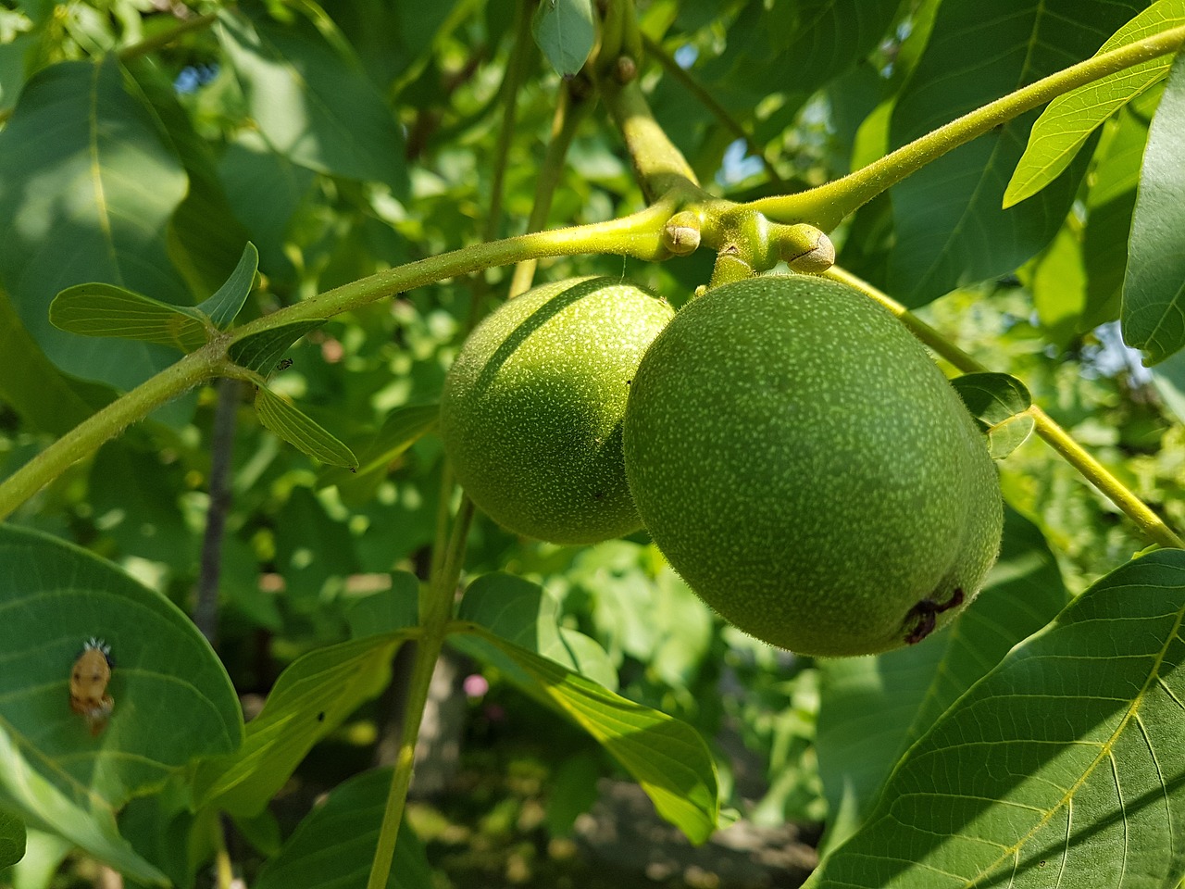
Estimate the actual length of the pair of green walnuts. No need to be exact.
Answer:
That's around 3in.
How far from the camera would you say the shaded leaf at (x=622, y=735) is? No need to be exact.
Answer:
Roughly 9in from the viewpoint.
Report the point-to-point distance between the shaded leaf at (x=622, y=735) and the pair of green walnuts at (x=735, y=451). No need to be exact.
Answer:
It's about 3in.
